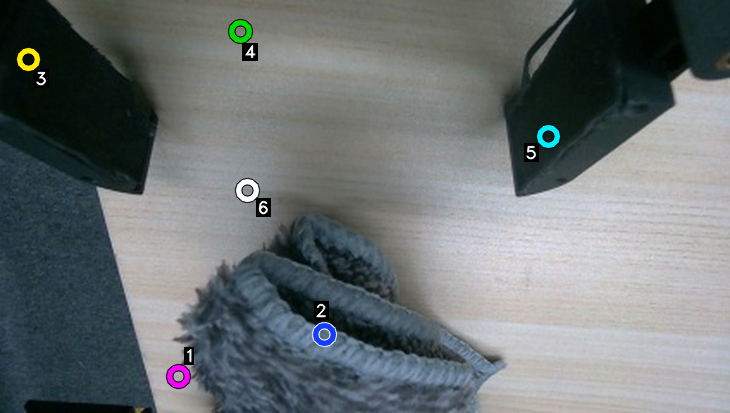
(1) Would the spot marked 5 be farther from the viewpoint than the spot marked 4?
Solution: Nope.
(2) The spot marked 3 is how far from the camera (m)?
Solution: 0.06 meters.
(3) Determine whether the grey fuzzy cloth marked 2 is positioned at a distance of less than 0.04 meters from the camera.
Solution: Nope.
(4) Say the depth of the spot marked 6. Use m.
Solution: 0.11 meters.
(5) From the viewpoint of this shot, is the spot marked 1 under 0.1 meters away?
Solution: Nope.
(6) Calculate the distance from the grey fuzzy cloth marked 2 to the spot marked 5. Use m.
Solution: 0.05 meters.
